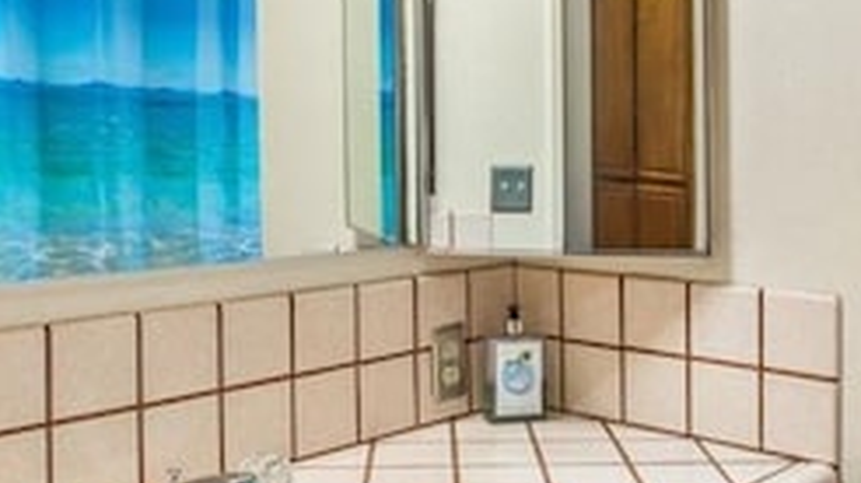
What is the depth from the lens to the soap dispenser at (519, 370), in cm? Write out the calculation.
Opposite edges: (516, 303), (515, 421)
Real size parallel to the image plane ~ 17.7 cm
Size in pixels = sqrt((516 - 515)**2 + (421 - 303)**2) = 118 px
Focal length ~ 1040 px
Depth = focal length * real size / size in pixels = 1040 * 17.7 / 118 = 156.0 cm
